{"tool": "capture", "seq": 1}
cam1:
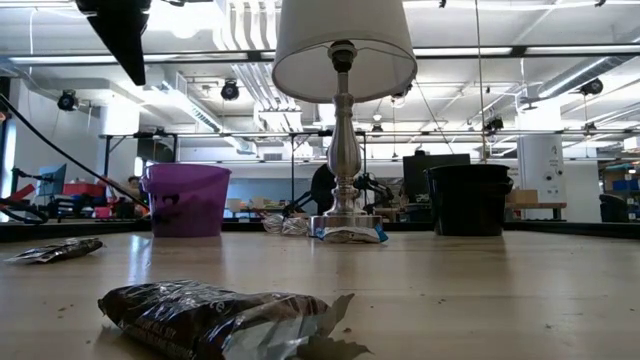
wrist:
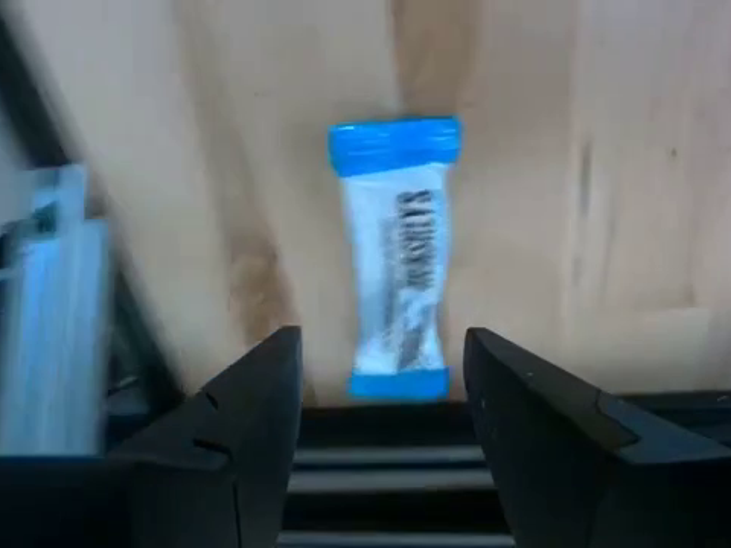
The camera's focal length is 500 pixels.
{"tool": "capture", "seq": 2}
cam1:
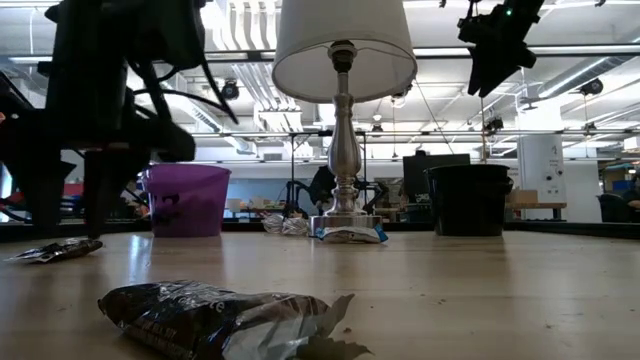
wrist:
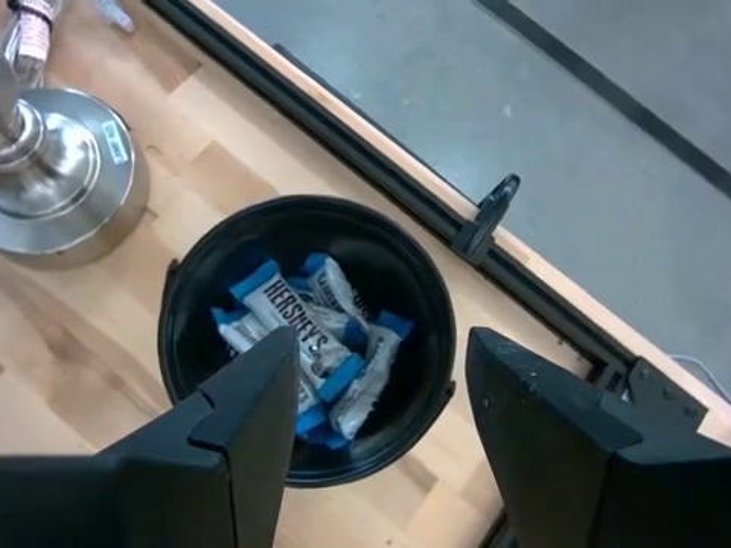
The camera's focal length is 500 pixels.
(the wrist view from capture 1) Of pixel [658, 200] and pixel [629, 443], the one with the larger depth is pixel [658, 200].
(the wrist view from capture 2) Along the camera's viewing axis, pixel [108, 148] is 0.339m out.
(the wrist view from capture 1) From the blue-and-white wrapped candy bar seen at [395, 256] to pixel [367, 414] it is 0.079m.
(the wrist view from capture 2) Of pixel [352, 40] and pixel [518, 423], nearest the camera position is pixel [518, 423].
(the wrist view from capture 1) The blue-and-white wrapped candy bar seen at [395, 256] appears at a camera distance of 0.143m.
